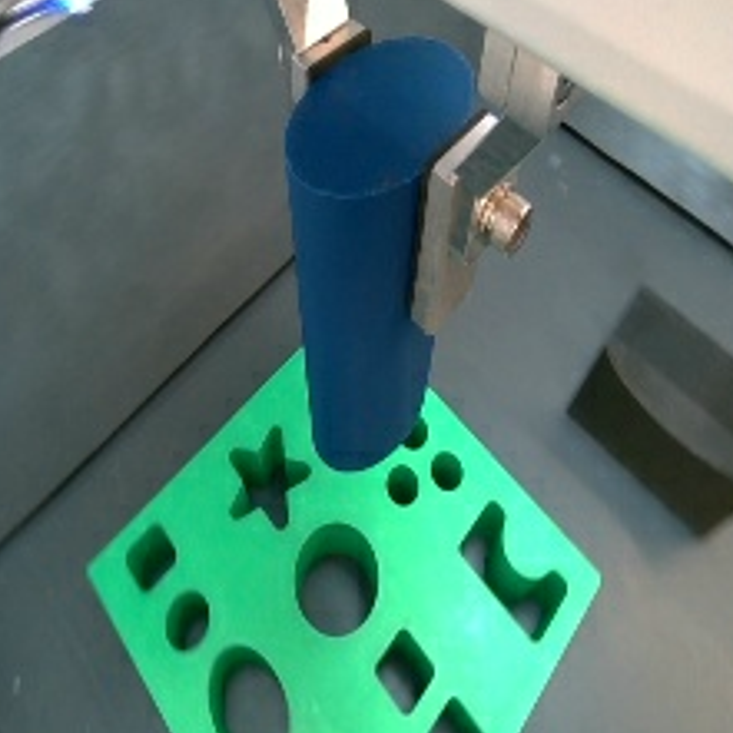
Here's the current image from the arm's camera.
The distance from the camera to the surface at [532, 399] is 441 mm.
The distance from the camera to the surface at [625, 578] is 384 mm.
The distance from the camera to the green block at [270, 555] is 329 mm.
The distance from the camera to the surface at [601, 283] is 496 mm.
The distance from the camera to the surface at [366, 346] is 141 mm.
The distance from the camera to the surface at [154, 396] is 426 mm.
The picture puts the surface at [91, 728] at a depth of 328 mm.
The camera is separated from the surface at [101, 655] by 346 mm.
